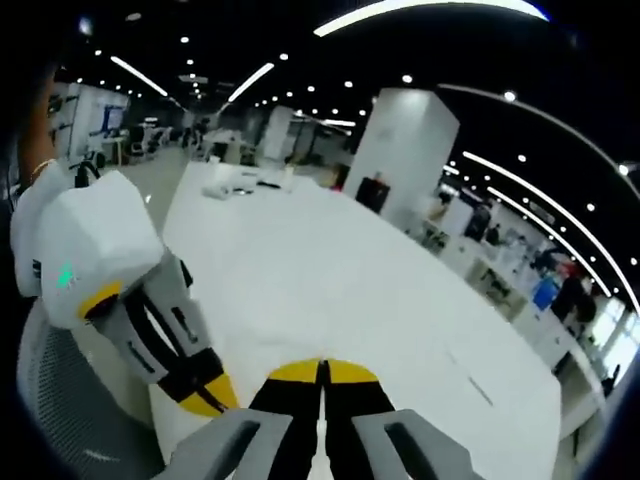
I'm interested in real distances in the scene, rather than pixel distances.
(1) How far is the spot at <230, 118> away from the spot at <184, 123>?
Solution: about 46.6 inches
(2) Quick one: depth of the spot at <466, 291>?
Solution: about 31.1 inches
(3) the spot at <230, 118> further than 90 inches from cam
(Y/N)
Solution: Y
(4) How far off is the spot at <221, 293> from whoever took this picture?
Solution: about 14.3 inches
